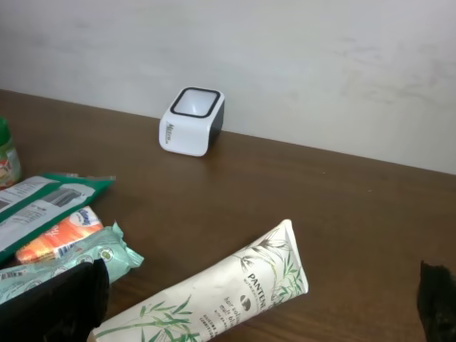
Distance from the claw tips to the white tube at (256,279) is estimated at 17.5cm.
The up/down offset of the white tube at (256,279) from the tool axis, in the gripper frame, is 12.1cm down.
